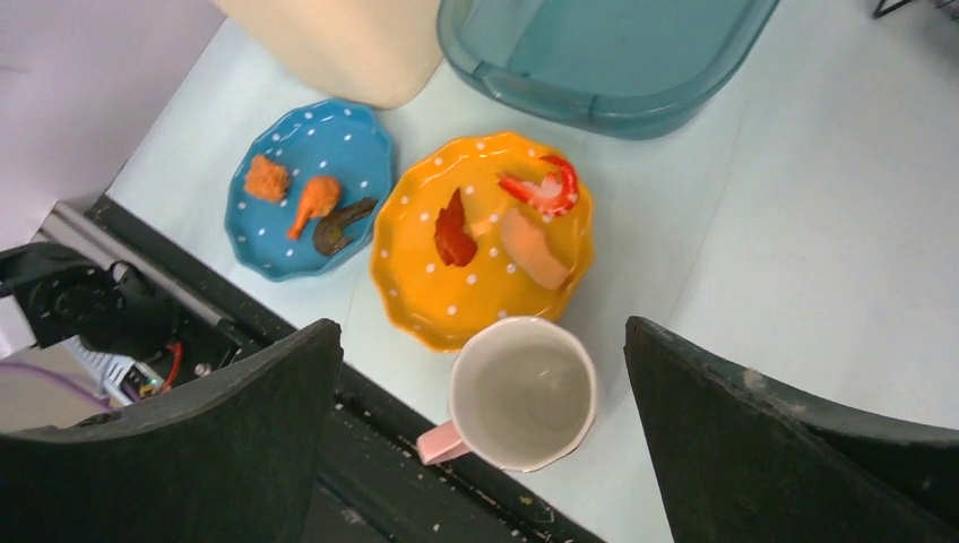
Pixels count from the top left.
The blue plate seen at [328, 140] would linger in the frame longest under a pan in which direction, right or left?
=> Left
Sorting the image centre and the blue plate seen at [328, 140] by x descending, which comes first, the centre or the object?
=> The centre
